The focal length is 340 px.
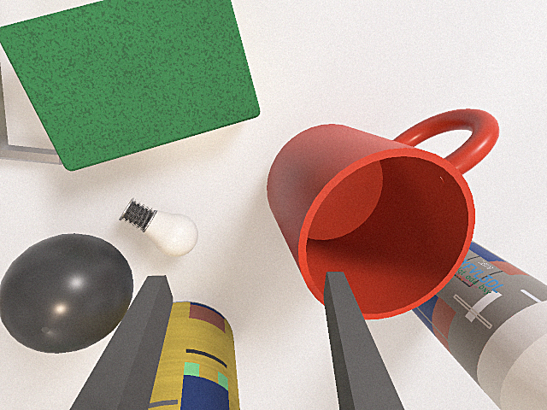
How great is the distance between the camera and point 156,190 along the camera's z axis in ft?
0.609

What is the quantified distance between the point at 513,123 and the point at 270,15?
0.535 feet

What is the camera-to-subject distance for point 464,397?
292 mm

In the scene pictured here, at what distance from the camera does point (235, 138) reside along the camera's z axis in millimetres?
183

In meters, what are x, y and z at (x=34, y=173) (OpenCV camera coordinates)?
(-0.122, -0.016, 0.172)

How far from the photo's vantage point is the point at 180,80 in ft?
0.477

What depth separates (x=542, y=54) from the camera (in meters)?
0.198

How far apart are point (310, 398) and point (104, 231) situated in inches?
7.74

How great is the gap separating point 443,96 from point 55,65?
196mm

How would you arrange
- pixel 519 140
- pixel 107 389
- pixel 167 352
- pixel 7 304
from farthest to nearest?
pixel 519 140
pixel 167 352
pixel 7 304
pixel 107 389

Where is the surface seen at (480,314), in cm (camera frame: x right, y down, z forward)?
(9.9, 5.2, 16.0)

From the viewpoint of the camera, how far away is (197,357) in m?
0.168

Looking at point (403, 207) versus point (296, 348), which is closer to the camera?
point (403, 207)

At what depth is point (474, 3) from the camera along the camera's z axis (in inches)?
7.14

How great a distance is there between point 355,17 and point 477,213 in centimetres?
15.1

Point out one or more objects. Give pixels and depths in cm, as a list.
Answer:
- mug [379,207]: 20.4 cm
- sponge [132,74]: 14.1 cm
- hex key [21,150]: 16.2 cm
- bulb [163,229]: 17.2 cm
- ball [65,293]: 14.2 cm
- bottle [494,328]: 15.2 cm

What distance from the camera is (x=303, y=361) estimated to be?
246mm

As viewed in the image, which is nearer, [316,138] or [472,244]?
[316,138]
